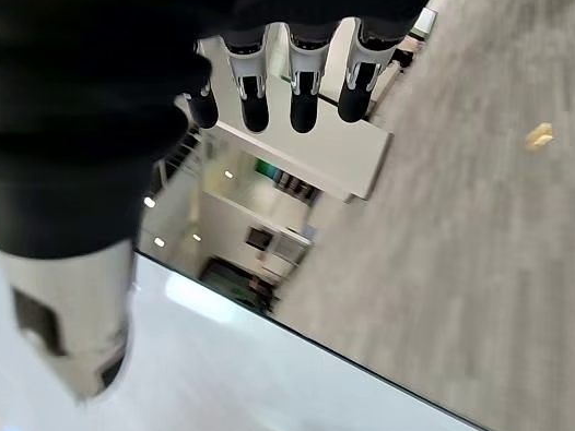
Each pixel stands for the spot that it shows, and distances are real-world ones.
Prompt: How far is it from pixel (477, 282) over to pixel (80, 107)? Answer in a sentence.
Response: That's roughly 146.5 centimeters.

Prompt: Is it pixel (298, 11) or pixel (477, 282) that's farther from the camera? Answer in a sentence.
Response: Pixel (477, 282) is deeper.

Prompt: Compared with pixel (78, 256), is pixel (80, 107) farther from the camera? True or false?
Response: false

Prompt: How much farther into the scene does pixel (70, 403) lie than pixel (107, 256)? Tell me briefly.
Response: About 26.7 centimeters further away.

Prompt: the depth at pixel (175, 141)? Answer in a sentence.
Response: It's about 5.8 centimeters away.

